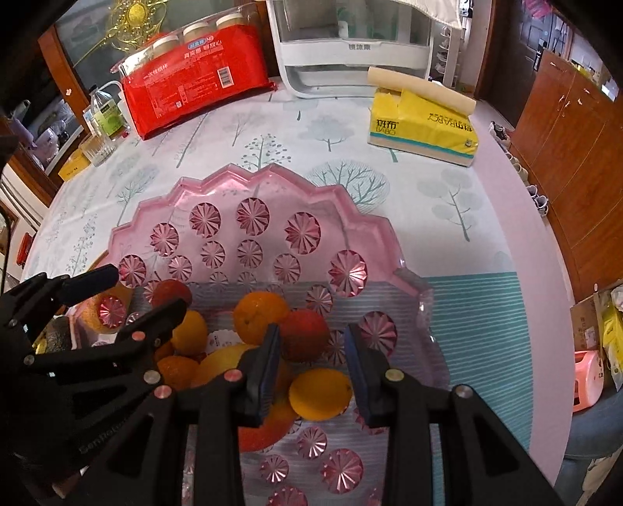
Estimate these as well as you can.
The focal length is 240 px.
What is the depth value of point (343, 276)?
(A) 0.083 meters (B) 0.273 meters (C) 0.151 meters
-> (C)
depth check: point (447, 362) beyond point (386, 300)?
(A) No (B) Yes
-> (B)
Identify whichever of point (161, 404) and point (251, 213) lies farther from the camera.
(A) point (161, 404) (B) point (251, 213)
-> (B)
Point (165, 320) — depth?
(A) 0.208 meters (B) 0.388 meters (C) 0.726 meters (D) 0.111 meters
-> (D)
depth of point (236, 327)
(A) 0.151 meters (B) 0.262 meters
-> (A)
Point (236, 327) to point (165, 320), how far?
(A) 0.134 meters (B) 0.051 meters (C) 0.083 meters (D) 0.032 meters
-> (B)
